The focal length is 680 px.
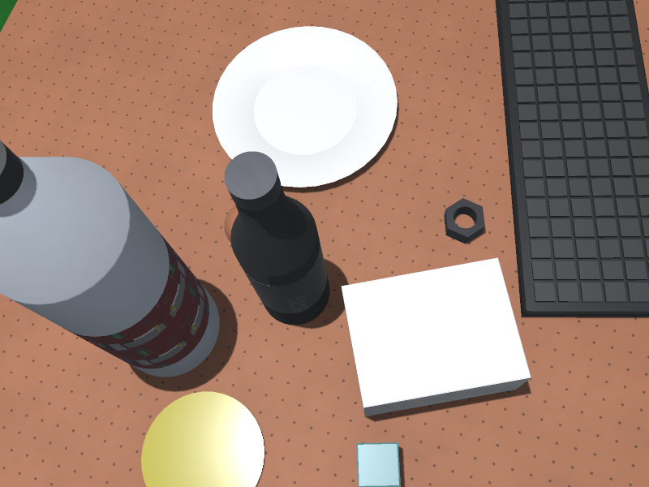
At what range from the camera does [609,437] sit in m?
0.54

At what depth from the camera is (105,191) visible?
0.37 meters

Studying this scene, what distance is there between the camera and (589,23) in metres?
0.66

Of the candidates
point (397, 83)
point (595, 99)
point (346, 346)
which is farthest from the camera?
point (397, 83)

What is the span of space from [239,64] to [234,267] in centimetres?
20.6

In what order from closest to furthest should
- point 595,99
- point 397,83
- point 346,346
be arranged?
1. point 346,346
2. point 595,99
3. point 397,83

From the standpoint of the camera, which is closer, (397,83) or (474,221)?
(474,221)

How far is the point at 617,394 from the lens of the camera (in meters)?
0.55

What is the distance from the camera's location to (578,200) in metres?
0.59

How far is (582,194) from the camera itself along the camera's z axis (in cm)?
59.4

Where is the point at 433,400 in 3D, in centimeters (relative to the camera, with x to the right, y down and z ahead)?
(8.5, 12.2, 53.2)

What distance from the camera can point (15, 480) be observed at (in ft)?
1.83

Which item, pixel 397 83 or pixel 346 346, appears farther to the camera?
pixel 397 83

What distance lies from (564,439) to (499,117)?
0.29m

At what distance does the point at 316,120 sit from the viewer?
65.3 centimetres

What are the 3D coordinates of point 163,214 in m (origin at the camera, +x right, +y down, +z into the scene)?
(-0.150, -0.027, 0.634)

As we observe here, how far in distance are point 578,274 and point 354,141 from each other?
0.23 m

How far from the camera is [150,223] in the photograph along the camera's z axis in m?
0.43

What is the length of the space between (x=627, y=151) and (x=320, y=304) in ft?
1.00

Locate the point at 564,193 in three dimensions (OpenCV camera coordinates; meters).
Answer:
(0.209, -0.043, 0.595)

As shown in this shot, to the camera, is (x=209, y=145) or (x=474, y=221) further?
(x=209, y=145)

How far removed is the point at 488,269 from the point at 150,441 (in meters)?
0.31

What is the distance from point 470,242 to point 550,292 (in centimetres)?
8.1
